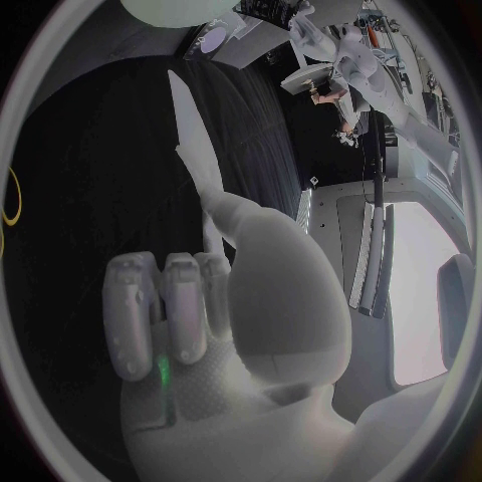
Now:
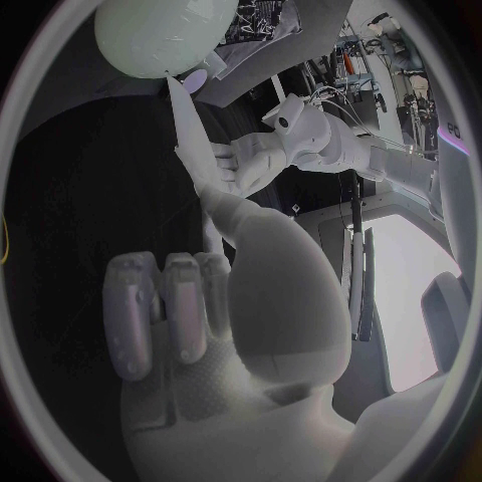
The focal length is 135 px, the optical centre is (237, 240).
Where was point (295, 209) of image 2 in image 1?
[313, 181]
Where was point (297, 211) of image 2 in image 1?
[315, 184]
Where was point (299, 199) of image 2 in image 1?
[319, 170]
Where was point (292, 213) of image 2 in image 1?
[310, 185]
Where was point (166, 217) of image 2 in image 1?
[183, 180]
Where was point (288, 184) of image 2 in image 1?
[307, 153]
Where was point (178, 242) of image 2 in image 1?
[195, 205]
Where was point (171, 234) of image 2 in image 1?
[188, 197]
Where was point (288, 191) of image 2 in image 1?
[307, 161]
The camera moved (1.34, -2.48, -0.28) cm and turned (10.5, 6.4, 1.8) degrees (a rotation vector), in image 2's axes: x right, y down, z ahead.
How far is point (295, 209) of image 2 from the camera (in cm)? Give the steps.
Match in image 1: (313, 181)
Lens distortion: too large to triangulate
Estimated depth ≈ 291.7 cm
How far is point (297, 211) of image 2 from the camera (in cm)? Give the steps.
Match in image 1: (315, 184)
Lens distortion: too large to triangulate
Estimated depth ≈ 294.4 cm
